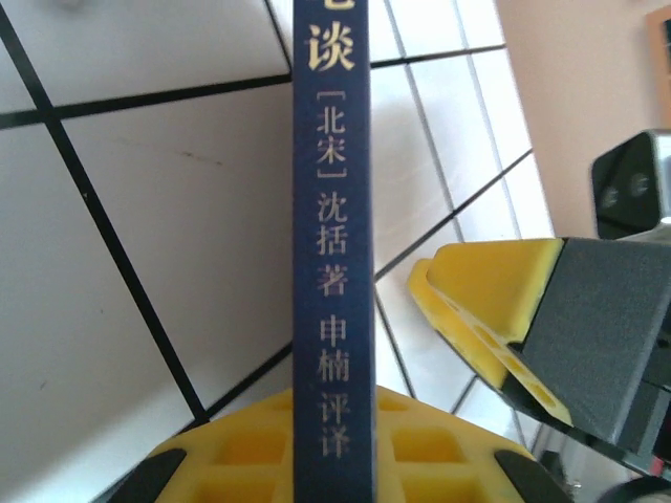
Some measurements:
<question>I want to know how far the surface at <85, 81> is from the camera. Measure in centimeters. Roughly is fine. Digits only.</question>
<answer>12</answer>
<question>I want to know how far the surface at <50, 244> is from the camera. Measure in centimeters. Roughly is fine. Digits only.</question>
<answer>11</answer>
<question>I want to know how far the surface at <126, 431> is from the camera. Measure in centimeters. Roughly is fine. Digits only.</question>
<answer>12</answer>
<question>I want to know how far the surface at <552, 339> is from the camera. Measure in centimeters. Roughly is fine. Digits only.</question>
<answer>11</answer>
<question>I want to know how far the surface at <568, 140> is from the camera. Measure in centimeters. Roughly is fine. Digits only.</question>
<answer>41</answer>
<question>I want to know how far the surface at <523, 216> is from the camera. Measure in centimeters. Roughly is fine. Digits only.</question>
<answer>37</answer>
